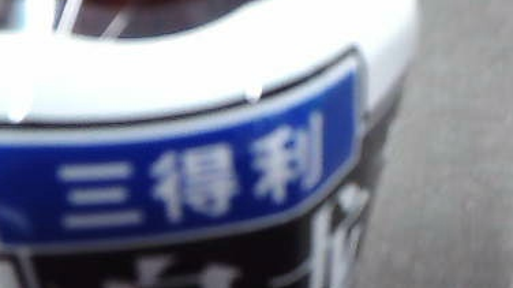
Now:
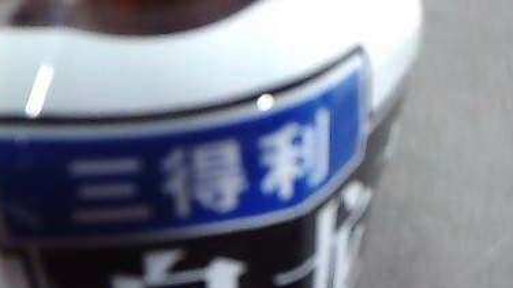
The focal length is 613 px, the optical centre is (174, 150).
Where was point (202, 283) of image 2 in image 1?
moved
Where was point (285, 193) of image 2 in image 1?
moved
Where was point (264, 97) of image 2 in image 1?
moved
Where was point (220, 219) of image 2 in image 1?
moved
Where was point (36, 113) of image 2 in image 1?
moved
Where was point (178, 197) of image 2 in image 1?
moved
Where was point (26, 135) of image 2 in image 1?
moved
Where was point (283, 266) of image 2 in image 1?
on the gripper
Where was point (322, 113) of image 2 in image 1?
moved
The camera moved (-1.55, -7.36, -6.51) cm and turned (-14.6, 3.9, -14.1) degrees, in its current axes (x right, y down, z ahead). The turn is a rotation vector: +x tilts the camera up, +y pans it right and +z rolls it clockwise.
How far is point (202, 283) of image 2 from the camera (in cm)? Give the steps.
Match in image 1: it moved, so can't triangulate
Depth ≈ 5.7 cm
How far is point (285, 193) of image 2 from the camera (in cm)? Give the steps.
Match in image 1: it moved, so can't triangulate
Depth ≈ 5.7 cm
